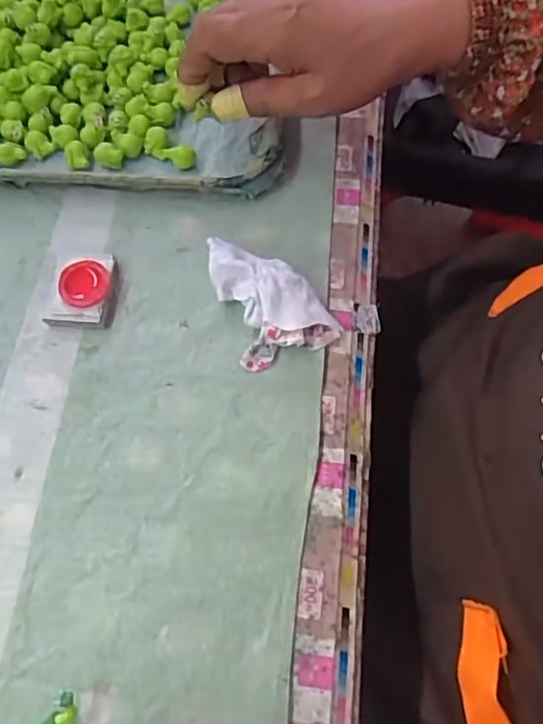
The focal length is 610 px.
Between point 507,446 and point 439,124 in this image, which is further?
point 439,124

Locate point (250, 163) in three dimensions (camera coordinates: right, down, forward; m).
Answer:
(-0.015, -0.137, 0.417)

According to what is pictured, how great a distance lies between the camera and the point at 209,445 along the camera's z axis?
343 millimetres

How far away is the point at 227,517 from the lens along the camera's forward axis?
12.95 inches

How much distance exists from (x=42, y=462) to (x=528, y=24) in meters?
0.376

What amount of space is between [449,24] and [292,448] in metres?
0.256

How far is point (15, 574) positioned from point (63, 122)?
0.305 meters

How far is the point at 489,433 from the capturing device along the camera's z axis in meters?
0.350

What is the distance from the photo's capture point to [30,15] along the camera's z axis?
1.450 ft

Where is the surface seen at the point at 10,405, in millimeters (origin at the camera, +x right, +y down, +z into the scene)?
(-154, 26, 349)

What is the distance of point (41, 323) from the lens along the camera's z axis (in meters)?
0.369

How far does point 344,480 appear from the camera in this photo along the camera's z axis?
34.0 centimetres

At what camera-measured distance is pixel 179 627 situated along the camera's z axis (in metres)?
0.306

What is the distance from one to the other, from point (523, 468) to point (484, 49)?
0.243 meters

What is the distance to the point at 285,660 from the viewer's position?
0.986ft

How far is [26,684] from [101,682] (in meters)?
0.036

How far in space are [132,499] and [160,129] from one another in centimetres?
25.2

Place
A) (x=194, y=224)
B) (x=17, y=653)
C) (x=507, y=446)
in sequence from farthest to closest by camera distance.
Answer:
1. (x=194, y=224)
2. (x=507, y=446)
3. (x=17, y=653)

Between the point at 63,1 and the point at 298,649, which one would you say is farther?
the point at 63,1

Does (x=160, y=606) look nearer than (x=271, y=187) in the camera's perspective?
Yes

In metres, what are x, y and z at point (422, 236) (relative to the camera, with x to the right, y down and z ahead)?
(0.317, -0.265, 1.309)

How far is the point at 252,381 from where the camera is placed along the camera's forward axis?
35.9 cm

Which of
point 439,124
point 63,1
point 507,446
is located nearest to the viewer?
point 507,446
